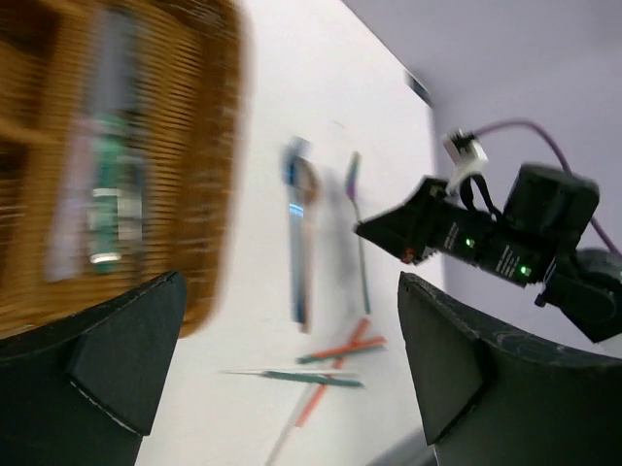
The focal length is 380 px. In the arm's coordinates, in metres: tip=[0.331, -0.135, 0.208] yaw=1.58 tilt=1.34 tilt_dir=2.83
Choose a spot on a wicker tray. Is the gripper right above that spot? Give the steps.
Wicker tray: at (189, 50)
Spot straight below the gripper: (73, 308)
Gap right in the image ≈ 0.047 m
Gap up in the image ≈ 0.235 m
Image right, in the arm's axes = (cos(yaw), sin(yaw)) = (cos(1.58), sin(1.58)) = (-0.009, 1.000)
Image up, in the arm's axes = (-sin(yaw), cos(yaw)) = (-1.000, -0.009)
Move = gap right · image right + gap up · image up = 0.047 · (-0.009, 1.000) + 0.235 · (-1.000, -0.009) = (-0.235, 0.045) m
New position = tip + move = (0.331, -0.135) + (-0.235, 0.045) = (0.096, -0.090) m
Distance to move = √((-0.235)² + 0.045²) = 0.239 m
Lined up (within 0.02 m)? 0.239 ≥ 0.02, so no
